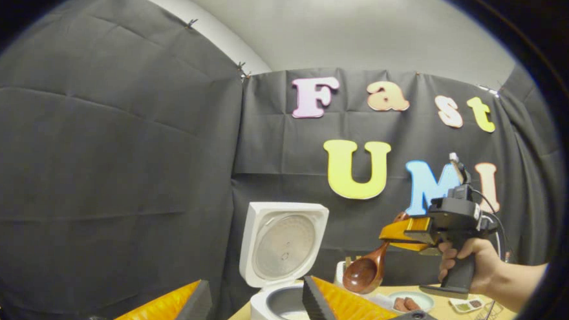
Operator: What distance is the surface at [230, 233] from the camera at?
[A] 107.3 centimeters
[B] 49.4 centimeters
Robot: [A] 107.3 centimeters
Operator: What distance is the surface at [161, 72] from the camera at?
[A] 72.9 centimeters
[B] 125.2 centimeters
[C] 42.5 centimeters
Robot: [A] 72.9 centimeters
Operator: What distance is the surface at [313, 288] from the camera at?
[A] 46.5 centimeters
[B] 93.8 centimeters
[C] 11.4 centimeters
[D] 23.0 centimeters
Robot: [C] 11.4 centimeters
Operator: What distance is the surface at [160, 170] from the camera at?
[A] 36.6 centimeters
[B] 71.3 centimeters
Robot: [B] 71.3 centimeters
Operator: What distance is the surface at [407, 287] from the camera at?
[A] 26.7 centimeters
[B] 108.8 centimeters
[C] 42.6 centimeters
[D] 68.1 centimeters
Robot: [D] 68.1 centimeters
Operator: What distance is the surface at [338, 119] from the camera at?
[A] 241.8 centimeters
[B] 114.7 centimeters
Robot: [B] 114.7 centimeters
